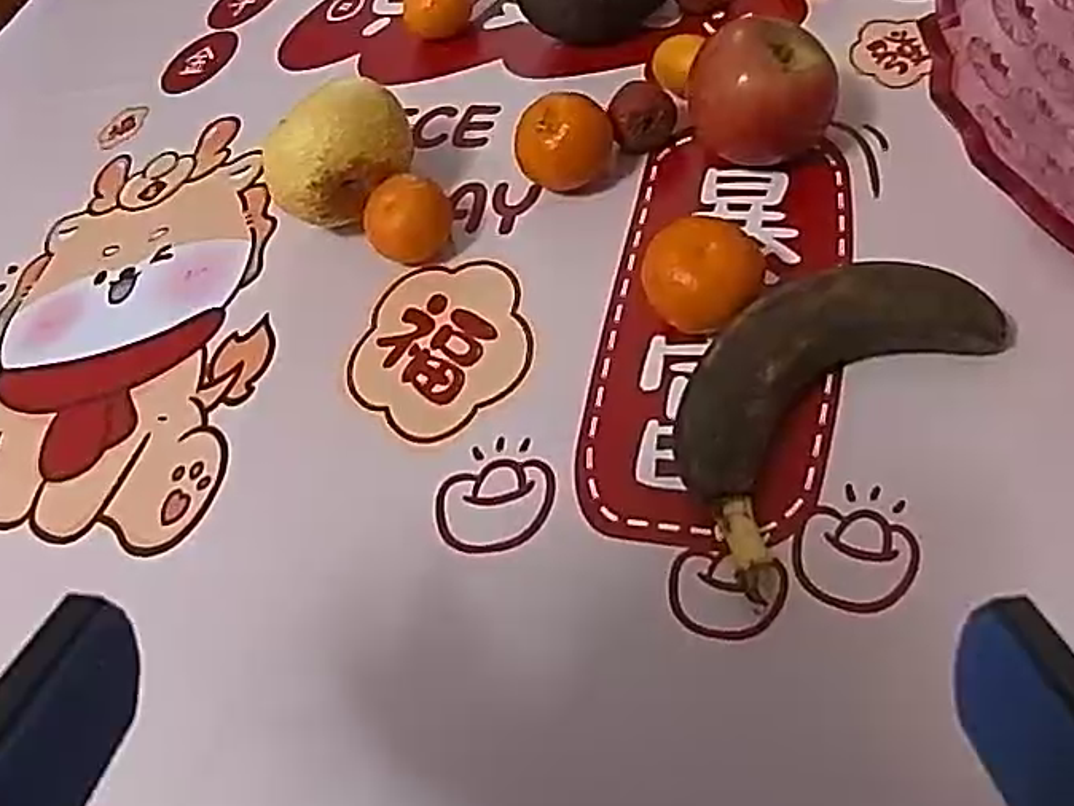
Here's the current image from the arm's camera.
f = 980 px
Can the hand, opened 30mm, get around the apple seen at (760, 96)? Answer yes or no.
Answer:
no
